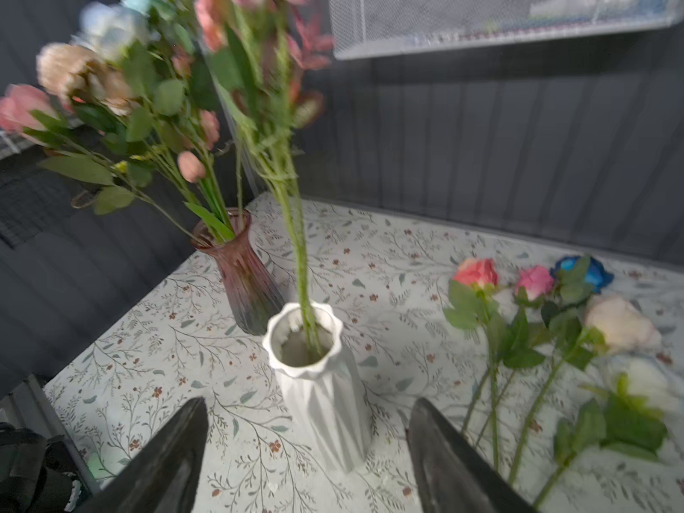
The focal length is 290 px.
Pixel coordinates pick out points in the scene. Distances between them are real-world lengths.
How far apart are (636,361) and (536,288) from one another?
132mm

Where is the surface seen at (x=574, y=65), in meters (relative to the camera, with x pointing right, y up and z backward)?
(0.334, 0.261, -0.456)

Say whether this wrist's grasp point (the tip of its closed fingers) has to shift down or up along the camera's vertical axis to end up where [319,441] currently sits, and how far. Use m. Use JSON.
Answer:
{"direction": "down", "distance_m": 0.129}

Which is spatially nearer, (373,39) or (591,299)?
(373,39)

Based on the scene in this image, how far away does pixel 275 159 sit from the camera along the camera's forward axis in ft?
0.62

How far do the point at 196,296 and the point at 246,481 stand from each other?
382mm

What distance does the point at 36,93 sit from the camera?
0.910ft

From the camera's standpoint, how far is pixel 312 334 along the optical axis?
26.9cm

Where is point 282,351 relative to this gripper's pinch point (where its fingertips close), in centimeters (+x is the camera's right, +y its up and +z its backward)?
(-4.4, -3.3, -16.6)

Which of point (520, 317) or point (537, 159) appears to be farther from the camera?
point (537, 159)

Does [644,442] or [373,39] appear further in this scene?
[373,39]

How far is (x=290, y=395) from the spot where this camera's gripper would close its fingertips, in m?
0.17

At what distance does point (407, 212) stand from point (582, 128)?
1.153 feet

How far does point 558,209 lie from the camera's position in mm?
593

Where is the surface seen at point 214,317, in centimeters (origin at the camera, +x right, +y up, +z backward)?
(-27.2, -12.2, -58.3)

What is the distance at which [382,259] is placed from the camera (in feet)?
2.08

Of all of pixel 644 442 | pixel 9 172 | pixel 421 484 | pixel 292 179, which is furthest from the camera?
pixel 9 172

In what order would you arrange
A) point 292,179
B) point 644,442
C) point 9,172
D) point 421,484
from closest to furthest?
1. point 421,484
2. point 292,179
3. point 644,442
4. point 9,172

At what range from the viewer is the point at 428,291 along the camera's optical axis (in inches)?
22.13

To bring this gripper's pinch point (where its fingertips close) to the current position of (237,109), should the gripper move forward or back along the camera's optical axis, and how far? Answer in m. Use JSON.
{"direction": "forward", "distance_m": 0.080}

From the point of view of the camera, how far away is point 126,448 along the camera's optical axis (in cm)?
42.1

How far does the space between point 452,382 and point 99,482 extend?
540 mm

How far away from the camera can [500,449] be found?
1.263ft

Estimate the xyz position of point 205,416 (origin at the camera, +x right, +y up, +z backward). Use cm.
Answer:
(-3.8, -4.2, -7.7)

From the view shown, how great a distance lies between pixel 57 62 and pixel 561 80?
0.69 metres

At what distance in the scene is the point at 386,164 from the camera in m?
0.71

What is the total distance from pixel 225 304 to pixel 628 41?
74.8 cm
